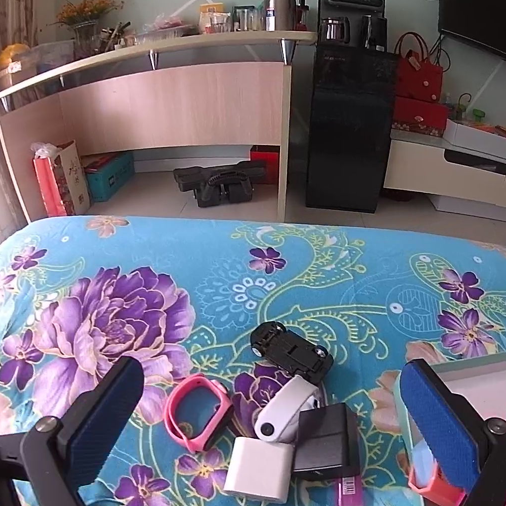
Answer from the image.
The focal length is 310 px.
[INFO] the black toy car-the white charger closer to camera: The white charger.
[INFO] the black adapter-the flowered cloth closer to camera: The black adapter.
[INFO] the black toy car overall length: 7.5 centimeters.
